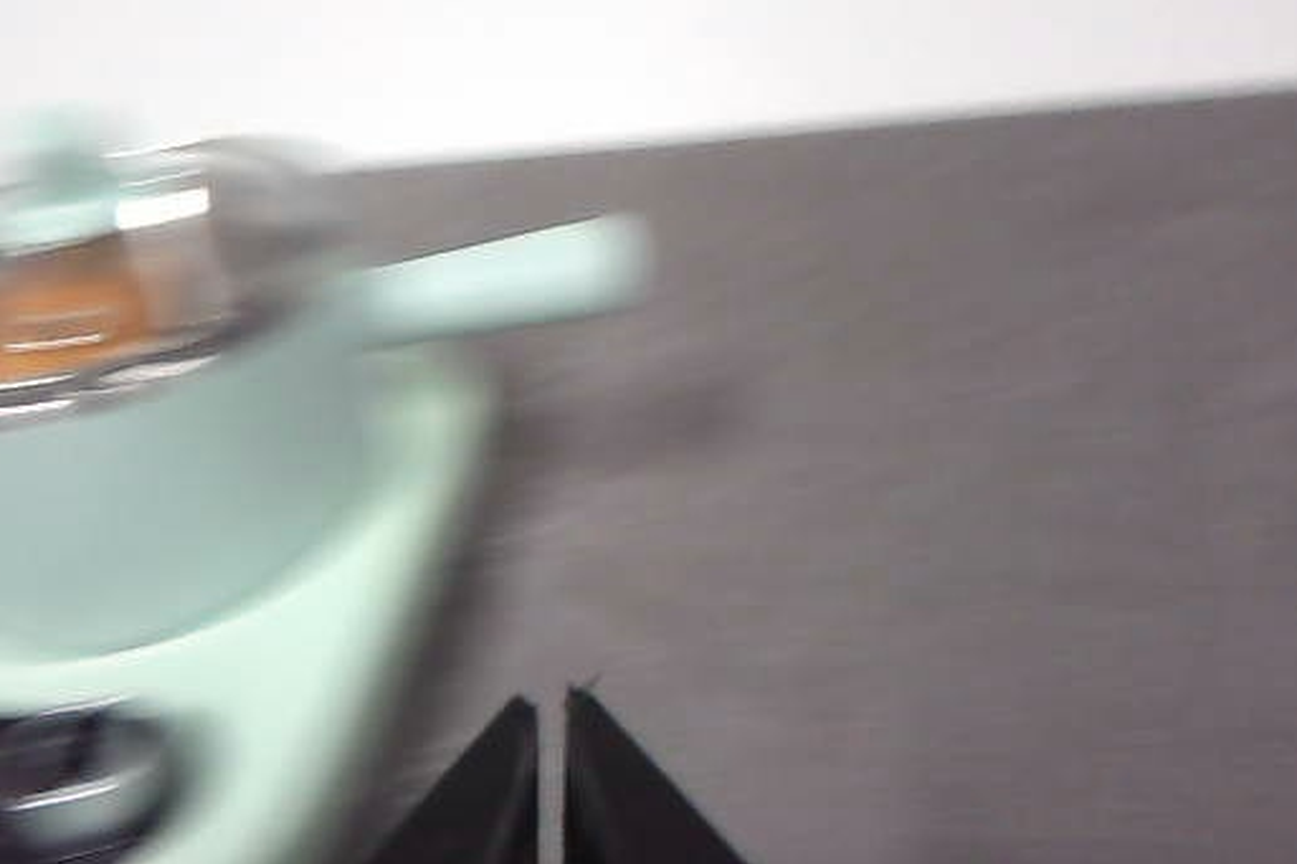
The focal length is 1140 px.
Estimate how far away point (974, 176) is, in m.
0.625
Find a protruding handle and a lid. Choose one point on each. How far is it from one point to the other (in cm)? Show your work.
Protruding handle: pixel (566, 272), depth: about 35.8 cm
Lid: pixel (94, 279), depth: about 33.7 cm
Offset in the image plane: about 13.9 cm
Depth offset = 35.8 - 33.7 = 2.1 cm
Total distance = sqrt(offset in the image plane^2 + depth offset^2) = sqrt(13.9^2 + 2.1^2) = 14.1 cm
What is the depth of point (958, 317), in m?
0.515
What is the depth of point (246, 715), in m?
0.304
